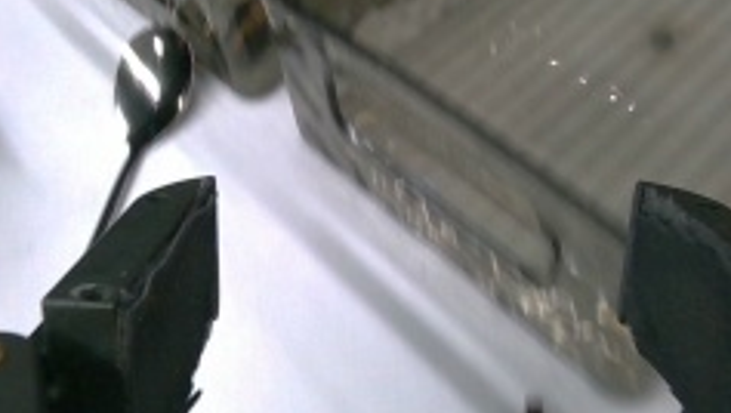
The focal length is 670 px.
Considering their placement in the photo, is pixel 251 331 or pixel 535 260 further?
pixel 251 331

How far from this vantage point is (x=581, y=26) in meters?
0.271

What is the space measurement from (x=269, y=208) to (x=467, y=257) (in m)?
0.076

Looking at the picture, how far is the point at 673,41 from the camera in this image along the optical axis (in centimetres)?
26.1

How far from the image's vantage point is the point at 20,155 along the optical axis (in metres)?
0.268

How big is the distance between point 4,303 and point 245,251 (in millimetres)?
86

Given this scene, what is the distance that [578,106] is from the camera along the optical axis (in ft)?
0.819

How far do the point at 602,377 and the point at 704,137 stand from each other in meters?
0.102

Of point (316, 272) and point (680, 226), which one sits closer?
point (680, 226)

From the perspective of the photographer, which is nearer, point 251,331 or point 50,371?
point 50,371

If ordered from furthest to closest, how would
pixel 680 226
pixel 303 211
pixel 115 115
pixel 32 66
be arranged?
pixel 32 66 > pixel 115 115 > pixel 303 211 > pixel 680 226

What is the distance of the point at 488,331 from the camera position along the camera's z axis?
0.206 meters

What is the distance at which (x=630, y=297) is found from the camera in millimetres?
99

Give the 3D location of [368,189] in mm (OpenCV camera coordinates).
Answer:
(1, -6, 232)

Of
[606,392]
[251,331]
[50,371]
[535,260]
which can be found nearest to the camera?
[50,371]

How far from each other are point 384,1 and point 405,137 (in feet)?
0.299

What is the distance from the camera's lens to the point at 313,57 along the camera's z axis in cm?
19.5

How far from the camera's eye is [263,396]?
203 millimetres

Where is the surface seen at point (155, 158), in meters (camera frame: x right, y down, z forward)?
(-0.082, -0.019, 0.259)

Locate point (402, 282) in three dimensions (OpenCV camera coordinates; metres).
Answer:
(0.012, 0.024, 0.218)

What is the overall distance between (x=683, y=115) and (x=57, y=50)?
26.5 cm

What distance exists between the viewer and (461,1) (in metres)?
0.287

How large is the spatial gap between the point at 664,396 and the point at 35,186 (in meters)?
0.231
